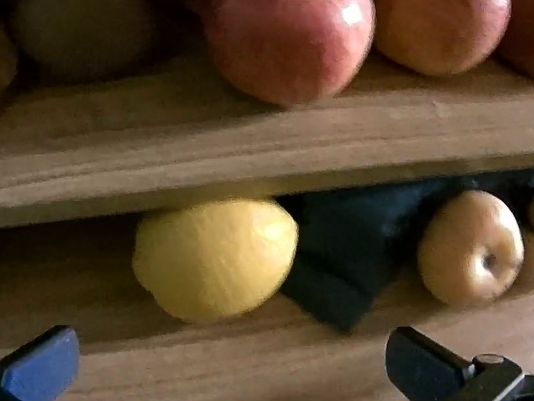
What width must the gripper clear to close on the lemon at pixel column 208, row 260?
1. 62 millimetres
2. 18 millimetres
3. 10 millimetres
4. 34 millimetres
1.
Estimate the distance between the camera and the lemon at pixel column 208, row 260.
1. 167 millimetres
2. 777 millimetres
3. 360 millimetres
1.
